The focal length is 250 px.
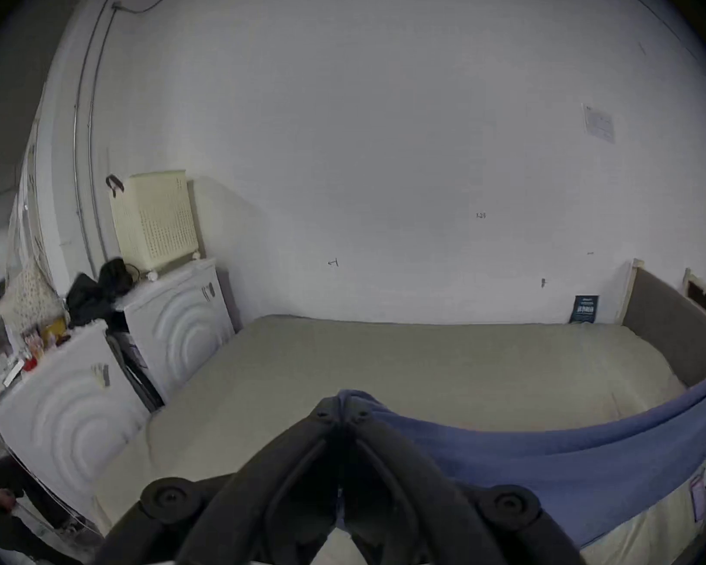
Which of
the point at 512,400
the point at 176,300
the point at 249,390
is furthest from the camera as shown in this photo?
the point at 176,300

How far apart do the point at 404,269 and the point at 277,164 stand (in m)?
0.73

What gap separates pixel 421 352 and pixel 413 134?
828 millimetres

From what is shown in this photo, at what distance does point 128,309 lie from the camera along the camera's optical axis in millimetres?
617

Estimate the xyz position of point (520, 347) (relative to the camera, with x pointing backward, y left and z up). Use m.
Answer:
(-0.783, -0.647, -0.240)

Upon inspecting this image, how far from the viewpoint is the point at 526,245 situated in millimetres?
867

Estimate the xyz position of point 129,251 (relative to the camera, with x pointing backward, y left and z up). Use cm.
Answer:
(-82.4, 103.7, 16.6)

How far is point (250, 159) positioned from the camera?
1.00 metres

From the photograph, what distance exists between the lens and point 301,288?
1.18 meters

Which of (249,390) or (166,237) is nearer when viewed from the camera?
(249,390)

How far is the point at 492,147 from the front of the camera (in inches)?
30.37

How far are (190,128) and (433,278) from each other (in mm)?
1487

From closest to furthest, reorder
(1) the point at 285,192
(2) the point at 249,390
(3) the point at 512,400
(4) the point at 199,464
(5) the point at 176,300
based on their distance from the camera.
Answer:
(4) the point at 199,464, (3) the point at 512,400, (2) the point at 249,390, (5) the point at 176,300, (1) the point at 285,192

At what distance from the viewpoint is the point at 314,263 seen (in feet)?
3.67

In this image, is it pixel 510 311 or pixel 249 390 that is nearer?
pixel 249 390

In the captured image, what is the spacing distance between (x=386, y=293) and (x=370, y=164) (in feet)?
1.81

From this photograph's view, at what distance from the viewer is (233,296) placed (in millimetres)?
1307

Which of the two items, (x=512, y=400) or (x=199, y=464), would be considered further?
(x=512, y=400)

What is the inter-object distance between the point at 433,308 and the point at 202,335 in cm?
106.7

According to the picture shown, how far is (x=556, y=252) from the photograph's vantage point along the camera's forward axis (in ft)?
2.74

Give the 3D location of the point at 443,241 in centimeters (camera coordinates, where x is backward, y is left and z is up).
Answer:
(-95.4, -37.0, 16.9)

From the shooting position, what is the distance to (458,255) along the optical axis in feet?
3.14

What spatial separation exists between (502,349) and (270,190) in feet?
3.86
